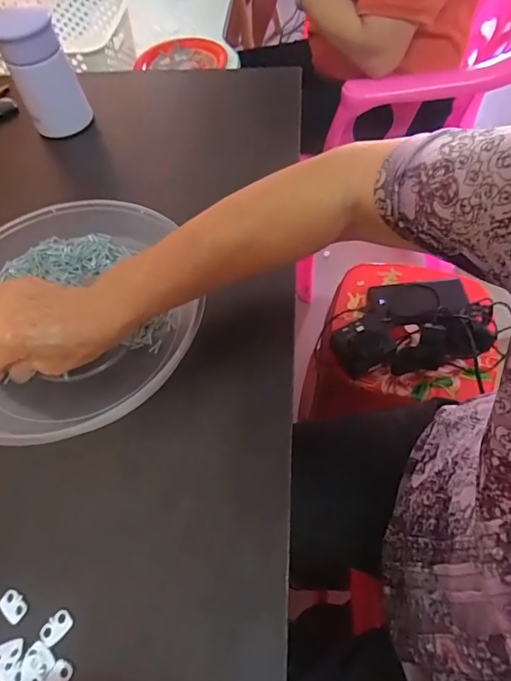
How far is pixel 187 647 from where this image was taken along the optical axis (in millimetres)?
282

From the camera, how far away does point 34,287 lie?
334 mm

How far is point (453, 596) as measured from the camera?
31.1 cm

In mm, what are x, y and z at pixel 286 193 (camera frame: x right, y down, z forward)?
(22, -106, 319)

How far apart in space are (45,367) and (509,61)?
0.890m

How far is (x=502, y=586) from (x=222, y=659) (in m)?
0.166

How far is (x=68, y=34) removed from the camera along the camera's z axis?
0.827 meters

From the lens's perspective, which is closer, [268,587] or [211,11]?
[268,587]

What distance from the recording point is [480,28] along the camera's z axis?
101.3cm

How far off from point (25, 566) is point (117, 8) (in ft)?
2.922

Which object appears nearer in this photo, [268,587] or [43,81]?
[268,587]

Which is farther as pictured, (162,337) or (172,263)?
(162,337)

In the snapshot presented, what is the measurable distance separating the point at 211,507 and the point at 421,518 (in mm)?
171

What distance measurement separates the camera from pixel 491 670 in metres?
0.286

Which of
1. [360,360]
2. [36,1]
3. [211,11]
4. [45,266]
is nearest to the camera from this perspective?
[45,266]

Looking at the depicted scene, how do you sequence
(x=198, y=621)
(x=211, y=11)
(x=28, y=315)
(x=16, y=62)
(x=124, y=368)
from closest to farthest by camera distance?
1. (x=198, y=621)
2. (x=28, y=315)
3. (x=124, y=368)
4. (x=16, y=62)
5. (x=211, y=11)

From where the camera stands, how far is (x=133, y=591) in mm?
298

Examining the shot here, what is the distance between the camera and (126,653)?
283mm

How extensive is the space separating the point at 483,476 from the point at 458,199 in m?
0.170

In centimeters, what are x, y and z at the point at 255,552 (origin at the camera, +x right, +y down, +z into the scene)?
(0.0, 13.8, 30.7)

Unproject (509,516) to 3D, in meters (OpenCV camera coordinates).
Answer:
(0.137, 0.094, 0.251)

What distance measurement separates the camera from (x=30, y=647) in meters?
0.285

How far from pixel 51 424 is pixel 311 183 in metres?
0.270
